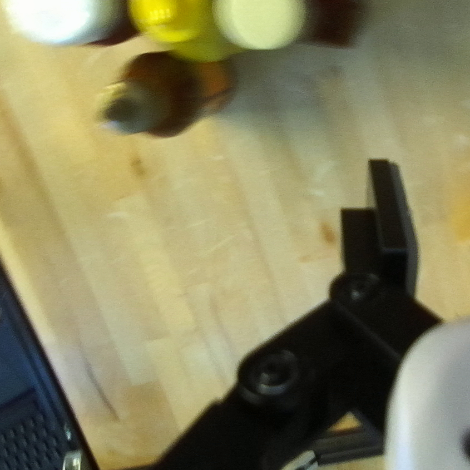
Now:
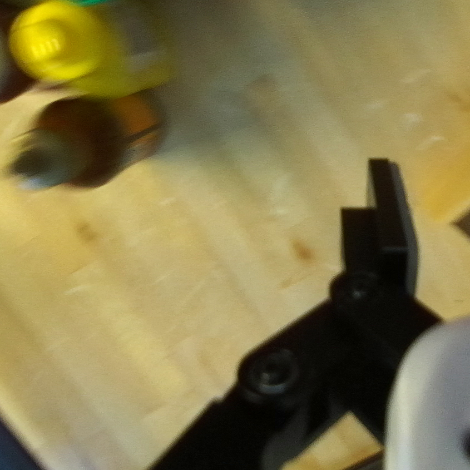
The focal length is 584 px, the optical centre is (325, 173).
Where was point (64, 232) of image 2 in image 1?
[118, 162]
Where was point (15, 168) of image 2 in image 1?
[108, 113]
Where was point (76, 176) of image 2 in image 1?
[154, 127]
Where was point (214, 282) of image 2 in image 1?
[242, 241]
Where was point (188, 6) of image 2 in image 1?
out of view
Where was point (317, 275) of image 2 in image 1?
[336, 259]
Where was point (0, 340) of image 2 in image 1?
[39, 242]
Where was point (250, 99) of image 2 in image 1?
[317, 85]
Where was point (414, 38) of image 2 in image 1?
out of view
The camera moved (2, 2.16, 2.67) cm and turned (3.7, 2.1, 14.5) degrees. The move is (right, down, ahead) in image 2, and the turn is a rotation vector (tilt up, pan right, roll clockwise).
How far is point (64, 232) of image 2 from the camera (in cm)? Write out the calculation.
In image 1: (118, 162)
Lens distortion: small
Without the rotation = (118, 162) rotated by (-3.7, -2.1, -14.5) degrees = (102, 255)
Disparity in x = 102 - 64 = 38 px
Pixels from centre = 102 - 325 = -223 px
Depth = (focal length · move right - pixels from centre · move ahead) / disparity = (584 · 2 - (-223) · 2.67) / 38 = (1168 - (-595.41)) / 38 = 1763.41 / 38 = 46.4 cm
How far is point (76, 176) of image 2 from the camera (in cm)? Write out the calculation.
In image 1: (154, 127)
Lens distortion: small
Without the rotation = (154, 127) rotated by (-3.7, -2.1, -14.5) degrees = (129, 212)
Disparity in x = 129 - 76 = 53 px
Pixels from centre = 129 - 325 = -196 px
Depth = (focal length · move right - pixels from centre · move ahead) / disparity = (584 · 2 - (-196) · 2.67) / 53 = (1168 - (-523.32)) / 53 = 1691.32 / 53 = 31.9 cm
